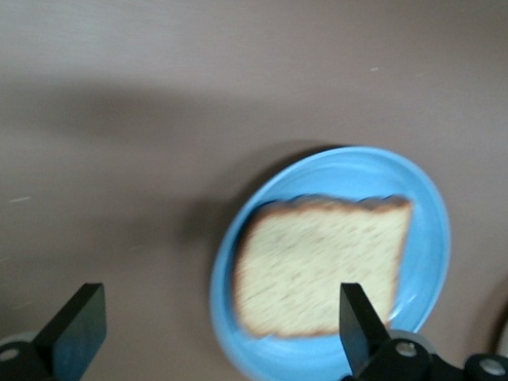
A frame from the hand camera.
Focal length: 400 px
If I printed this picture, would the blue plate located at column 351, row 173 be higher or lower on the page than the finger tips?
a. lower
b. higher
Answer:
b. higher
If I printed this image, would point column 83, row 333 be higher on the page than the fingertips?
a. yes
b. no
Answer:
b. no
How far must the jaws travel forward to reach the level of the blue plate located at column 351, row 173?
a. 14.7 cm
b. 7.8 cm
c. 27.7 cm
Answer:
a. 14.7 cm
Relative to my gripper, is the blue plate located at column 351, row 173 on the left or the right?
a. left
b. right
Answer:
b. right
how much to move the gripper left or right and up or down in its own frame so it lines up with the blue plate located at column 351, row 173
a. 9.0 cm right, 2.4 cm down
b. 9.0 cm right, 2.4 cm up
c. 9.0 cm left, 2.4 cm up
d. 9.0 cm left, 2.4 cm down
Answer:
b. 9.0 cm right, 2.4 cm up
